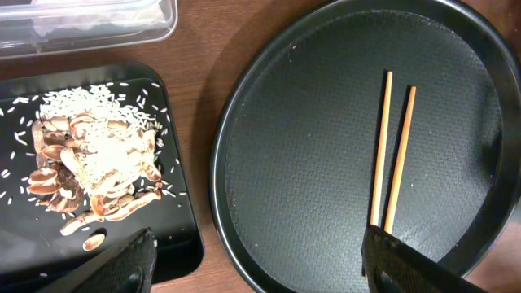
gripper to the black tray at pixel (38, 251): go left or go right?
left

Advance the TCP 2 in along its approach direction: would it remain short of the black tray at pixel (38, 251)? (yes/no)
yes

